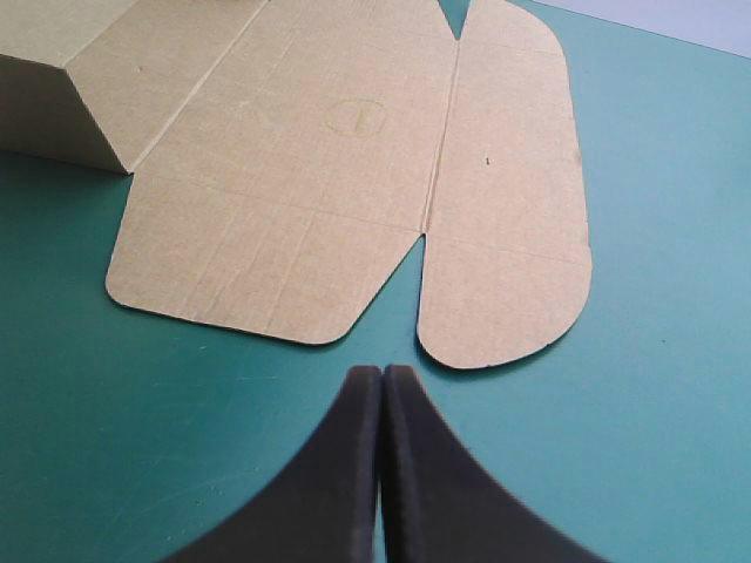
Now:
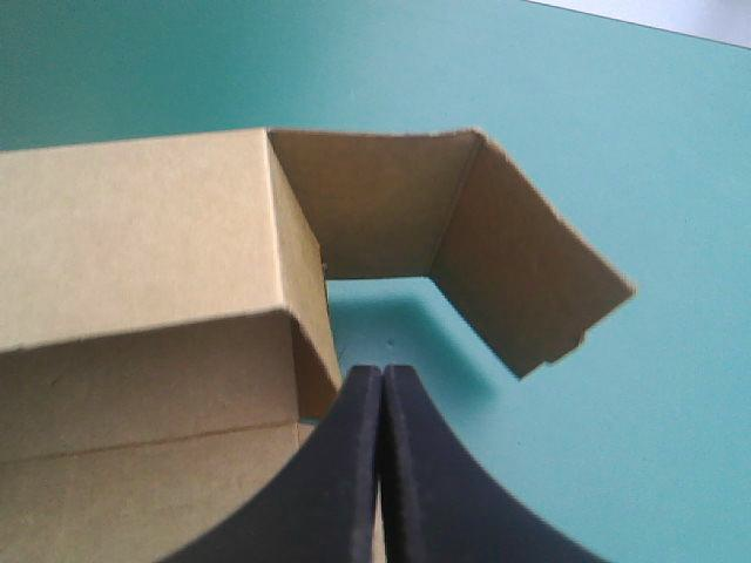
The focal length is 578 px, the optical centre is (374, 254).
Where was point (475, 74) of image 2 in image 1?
[583, 53]
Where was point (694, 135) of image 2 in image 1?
out of view
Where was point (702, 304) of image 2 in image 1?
out of view
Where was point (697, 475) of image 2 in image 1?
out of view
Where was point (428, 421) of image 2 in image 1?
on the gripper
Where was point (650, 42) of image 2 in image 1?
out of view
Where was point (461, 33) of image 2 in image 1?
[569, 29]
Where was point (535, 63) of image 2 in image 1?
[644, 58]
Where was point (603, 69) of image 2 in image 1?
[714, 73]
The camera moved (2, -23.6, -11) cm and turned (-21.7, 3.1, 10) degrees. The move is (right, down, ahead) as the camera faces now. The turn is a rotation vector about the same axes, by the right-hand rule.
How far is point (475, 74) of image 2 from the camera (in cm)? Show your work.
In image 1: (583, 53)
Lens distortion: small
With the camera's turn undone = (583, 53) rotated by (21.7, -3.1, -10) degrees = (528, -281)
Parallax in y = -281 − 74 = -355 px
Pixels from centre = -281 − 254 = -535 px
Depth = (focal length × move down − pixels from centre × move ahead) / parallax = (578 × (-23.6) − (-535) × (-11)) / (-355) = (-13640.8 − 5885) / (-355) = -19525.8 / (-355) = 55.0 cm
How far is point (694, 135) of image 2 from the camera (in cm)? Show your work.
In image 1: out of view, so can't triangulate
Depth ≈ 54.1 cm
